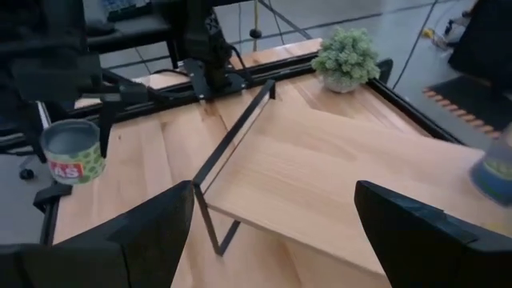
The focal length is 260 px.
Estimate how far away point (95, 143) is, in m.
0.325
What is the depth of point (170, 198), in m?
0.084
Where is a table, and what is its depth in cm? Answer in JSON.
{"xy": [90, 206], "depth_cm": 45.3}
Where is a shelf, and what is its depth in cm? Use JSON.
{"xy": [320, 184], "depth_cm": 29.2}
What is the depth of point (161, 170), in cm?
50.5
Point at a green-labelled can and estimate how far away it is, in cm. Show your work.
Position in the image: (72, 160)
Edge pixels: (67, 120), (78, 184)
Size in the image = sqrt((78 - 67)^2 + (184 - 120)^2) = 65 px
Physical size ≈ 8.3 cm
Distance from the camera = focal length * physical size / size in the image = 260 * 8.3 / 65 = 33.2 cm
